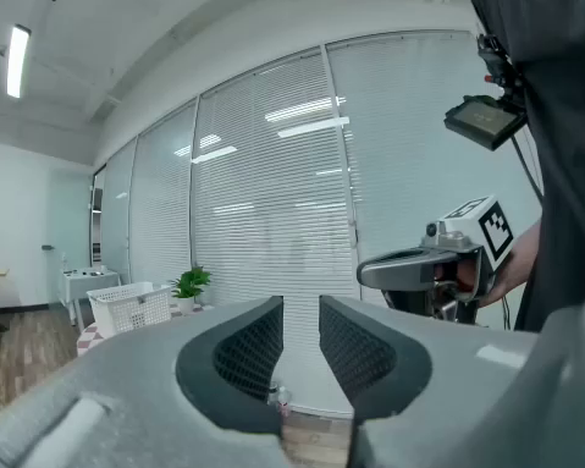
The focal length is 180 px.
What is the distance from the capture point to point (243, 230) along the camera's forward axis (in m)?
1.120

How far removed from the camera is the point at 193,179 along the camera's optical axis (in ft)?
4.196

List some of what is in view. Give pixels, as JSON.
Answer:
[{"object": "basket", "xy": [131, 307]}]

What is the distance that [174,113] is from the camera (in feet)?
4.661

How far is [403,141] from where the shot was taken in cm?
78.4

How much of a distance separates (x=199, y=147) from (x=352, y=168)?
1.160 metres

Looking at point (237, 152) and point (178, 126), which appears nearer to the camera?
point (237, 152)

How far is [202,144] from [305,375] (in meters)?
1.743

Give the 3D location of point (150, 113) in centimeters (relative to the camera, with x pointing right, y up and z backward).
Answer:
(-167.0, 132.4, -156.8)

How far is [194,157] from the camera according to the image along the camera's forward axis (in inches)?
50.49

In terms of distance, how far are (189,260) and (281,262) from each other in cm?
72.0

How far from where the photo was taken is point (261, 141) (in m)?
1.070

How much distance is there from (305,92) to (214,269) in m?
1.312

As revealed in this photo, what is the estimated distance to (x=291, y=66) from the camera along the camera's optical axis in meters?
0.988

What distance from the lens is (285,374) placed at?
1052 mm

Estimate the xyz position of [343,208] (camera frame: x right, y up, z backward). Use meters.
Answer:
(0.260, 0.128, -0.906)

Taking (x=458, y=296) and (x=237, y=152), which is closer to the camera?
(x=458, y=296)

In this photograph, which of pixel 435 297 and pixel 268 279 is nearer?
pixel 435 297
